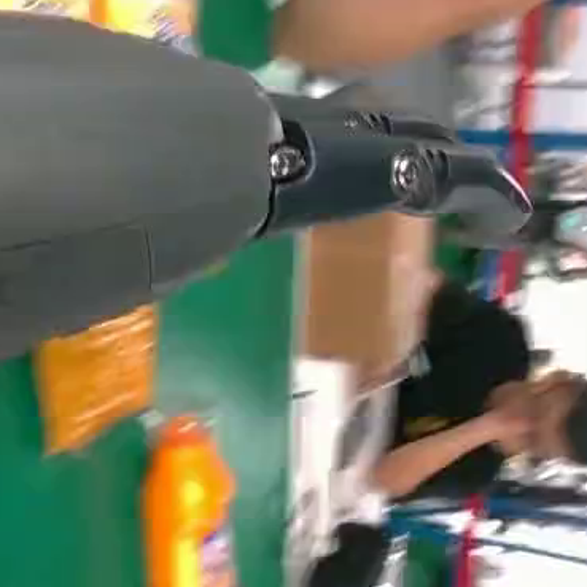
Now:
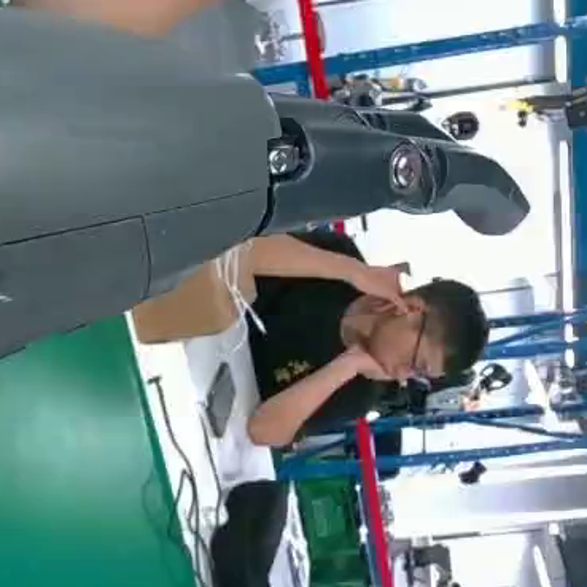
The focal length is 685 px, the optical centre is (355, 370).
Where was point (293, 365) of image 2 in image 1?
[431, 418]
